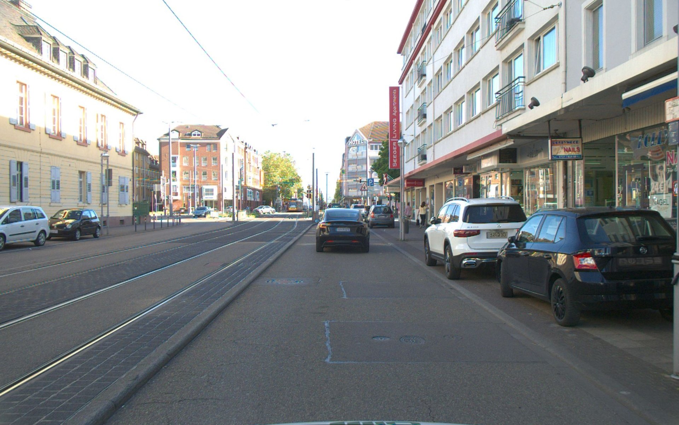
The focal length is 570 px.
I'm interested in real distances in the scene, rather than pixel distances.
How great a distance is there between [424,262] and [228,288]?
6.98 meters

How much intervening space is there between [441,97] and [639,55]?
87.2 feet

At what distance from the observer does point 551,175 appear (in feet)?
63.1

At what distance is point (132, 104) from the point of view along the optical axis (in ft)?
148

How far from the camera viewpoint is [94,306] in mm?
8319

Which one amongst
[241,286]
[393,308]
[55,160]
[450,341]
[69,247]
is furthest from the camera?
[55,160]

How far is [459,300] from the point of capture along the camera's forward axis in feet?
30.8

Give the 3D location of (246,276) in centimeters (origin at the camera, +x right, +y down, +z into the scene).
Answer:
(-200, 131, 1162)

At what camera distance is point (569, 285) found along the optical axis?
7.24 metres

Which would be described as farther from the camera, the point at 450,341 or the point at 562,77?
the point at 562,77

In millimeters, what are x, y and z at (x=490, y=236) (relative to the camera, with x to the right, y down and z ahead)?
(2950, 535, 11584)

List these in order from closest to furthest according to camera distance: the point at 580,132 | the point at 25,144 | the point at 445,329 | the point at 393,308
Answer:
the point at 445,329 < the point at 393,308 < the point at 580,132 < the point at 25,144

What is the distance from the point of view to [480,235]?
38.0 ft

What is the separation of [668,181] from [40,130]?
31.5 meters

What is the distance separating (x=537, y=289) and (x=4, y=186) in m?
28.2

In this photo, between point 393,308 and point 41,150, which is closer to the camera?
point 393,308

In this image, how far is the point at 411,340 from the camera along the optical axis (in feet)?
21.8

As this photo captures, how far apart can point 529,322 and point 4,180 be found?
94.1ft

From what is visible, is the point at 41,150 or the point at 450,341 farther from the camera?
the point at 41,150

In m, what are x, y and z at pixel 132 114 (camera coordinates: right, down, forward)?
(-17.25, -7.27, 46.22)

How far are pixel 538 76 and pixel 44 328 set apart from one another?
16.1m

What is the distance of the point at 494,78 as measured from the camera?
81.2ft

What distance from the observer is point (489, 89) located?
2528 cm
